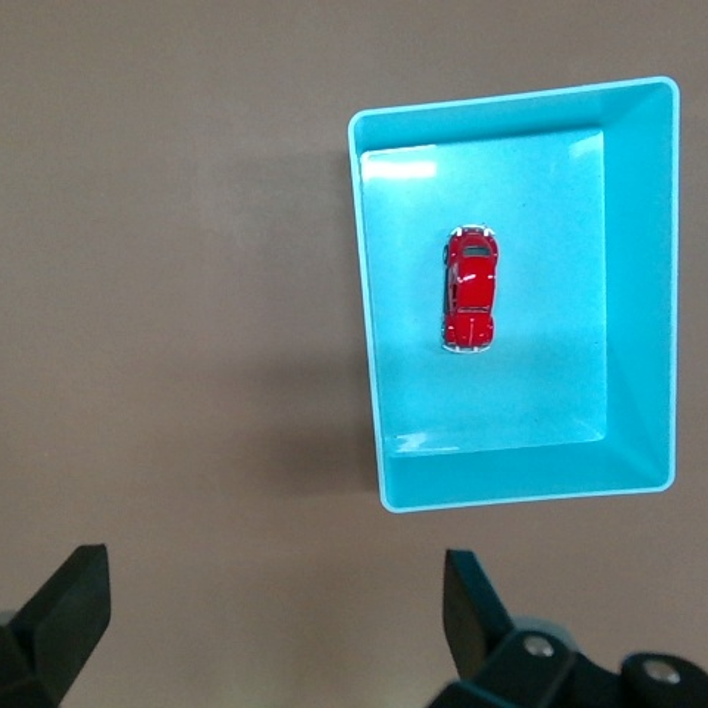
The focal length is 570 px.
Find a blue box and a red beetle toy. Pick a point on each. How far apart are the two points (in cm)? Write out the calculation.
Blue box: at (516, 481), depth ≈ 49.9 cm
Red beetle toy: at (469, 288), depth ≈ 50.2 cm
Difference across the image ≈ 17.5 cm
Depth difference = 50.2 - 49.9 = 0.3 cm
Total distance = √(difference across the image² + depth difference²) = √(17.5² + 0.3²) = 17.5 cm
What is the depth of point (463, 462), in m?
0.55
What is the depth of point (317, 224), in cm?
53.6
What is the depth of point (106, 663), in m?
0.63
